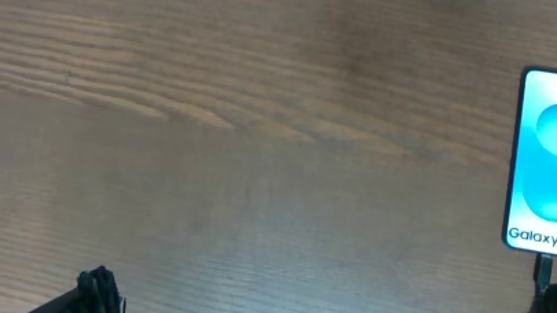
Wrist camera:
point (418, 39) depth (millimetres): 389
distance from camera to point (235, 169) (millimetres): 395
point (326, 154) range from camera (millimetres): 387
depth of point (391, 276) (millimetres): 369
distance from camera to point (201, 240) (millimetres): 392
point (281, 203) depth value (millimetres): 387
